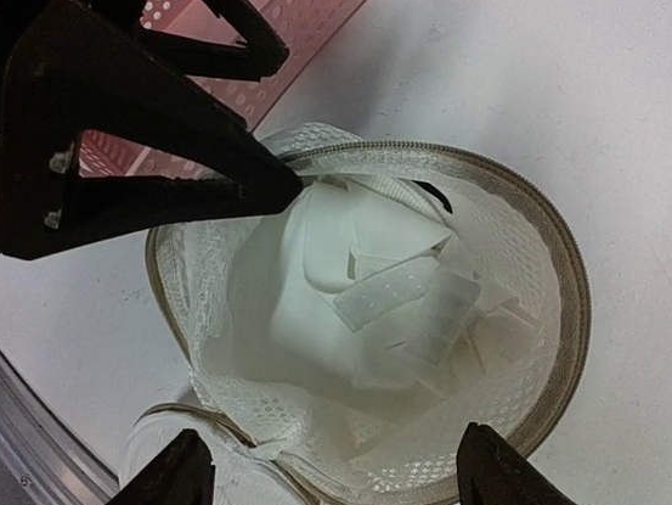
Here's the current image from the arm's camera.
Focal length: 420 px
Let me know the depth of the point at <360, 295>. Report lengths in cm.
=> ~17.1 cm
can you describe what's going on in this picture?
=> a white mesh bag with a zipper lies open on a pale, smooth surface, with some soft white fabric items inside. black gripper parts reach in from the left and show at the bottom edge. part of a pink basket with holes in it is in the top left corner.
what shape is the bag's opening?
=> roughly oval
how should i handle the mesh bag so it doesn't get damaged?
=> gently, without snagging the mesh
